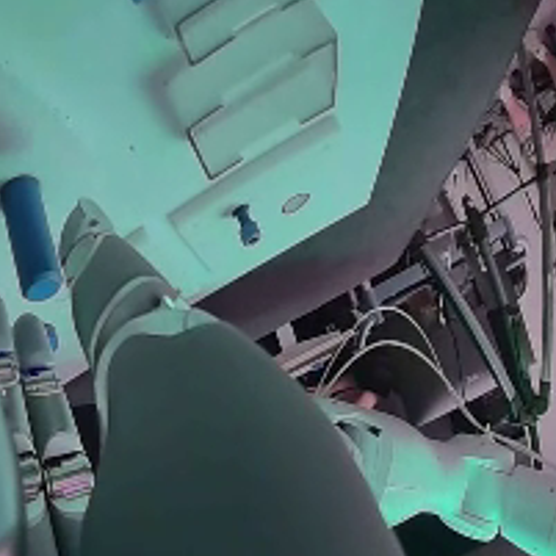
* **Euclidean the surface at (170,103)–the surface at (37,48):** 6.3 cm
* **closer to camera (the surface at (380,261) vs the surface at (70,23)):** the surface at (70,23)
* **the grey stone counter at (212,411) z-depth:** no grey stone counter in view
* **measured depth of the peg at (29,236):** 11.0 cm
